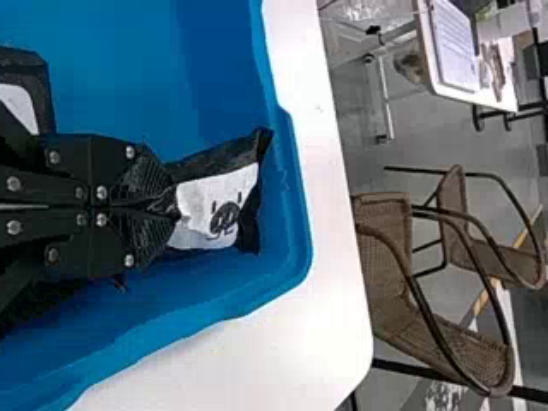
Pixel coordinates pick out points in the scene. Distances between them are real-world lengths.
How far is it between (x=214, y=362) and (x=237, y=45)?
0.786 feet

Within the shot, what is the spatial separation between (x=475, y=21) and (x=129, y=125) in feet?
4.395

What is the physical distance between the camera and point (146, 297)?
21.2cm

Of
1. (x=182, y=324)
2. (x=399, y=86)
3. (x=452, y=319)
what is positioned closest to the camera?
(x=182, y=324)

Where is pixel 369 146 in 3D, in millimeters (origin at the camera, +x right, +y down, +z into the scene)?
(538, -334, 2074)

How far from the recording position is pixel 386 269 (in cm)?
128.1

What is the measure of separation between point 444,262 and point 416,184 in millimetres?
948

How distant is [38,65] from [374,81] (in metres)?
2.232

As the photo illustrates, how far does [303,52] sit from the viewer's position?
41.5 cm

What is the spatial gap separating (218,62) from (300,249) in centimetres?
14.9

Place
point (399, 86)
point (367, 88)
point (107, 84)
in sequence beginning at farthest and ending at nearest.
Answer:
point (399, 86), point (367, 88), point (107, 84)

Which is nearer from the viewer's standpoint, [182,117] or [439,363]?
[182,117]

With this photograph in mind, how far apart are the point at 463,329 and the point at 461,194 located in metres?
0.891

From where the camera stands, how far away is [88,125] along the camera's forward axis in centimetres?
23.5

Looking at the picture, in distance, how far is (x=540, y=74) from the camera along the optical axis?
6.907 meters

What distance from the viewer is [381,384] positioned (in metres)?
1.989

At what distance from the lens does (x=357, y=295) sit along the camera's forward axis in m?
0.449

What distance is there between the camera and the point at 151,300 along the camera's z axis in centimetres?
20.7

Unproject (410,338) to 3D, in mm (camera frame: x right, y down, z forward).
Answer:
(386, 376, 1033)

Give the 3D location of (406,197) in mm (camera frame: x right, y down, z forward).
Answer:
(470, -28, 1294)

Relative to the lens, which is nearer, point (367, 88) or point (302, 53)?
point (302, 53)

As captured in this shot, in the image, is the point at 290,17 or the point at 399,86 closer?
the point at 290,17

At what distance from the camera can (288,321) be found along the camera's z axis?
36.1 cm
